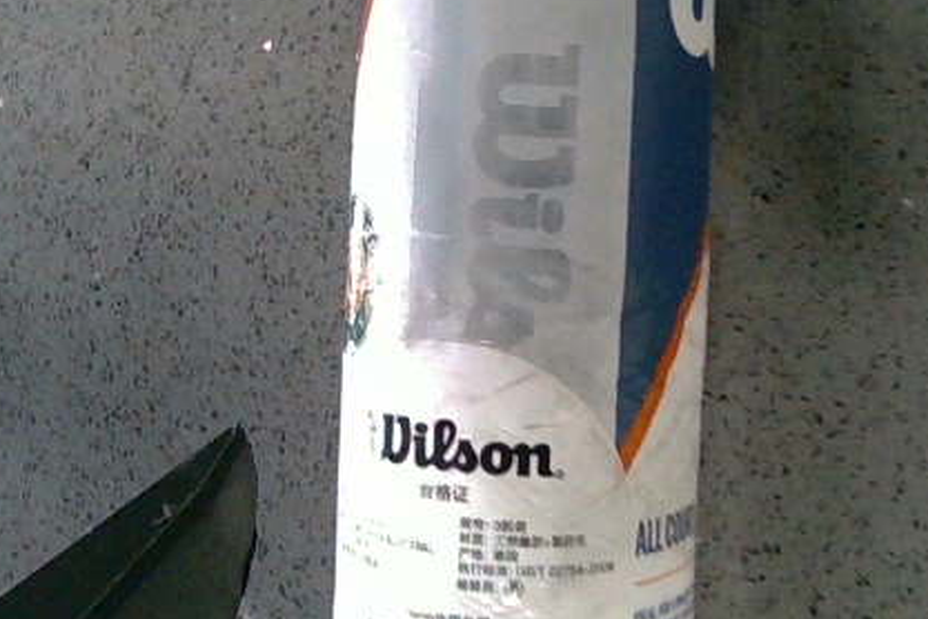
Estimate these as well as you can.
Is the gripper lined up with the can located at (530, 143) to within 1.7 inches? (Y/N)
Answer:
Y
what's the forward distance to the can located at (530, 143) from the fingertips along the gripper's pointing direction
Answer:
5.6 centimeters
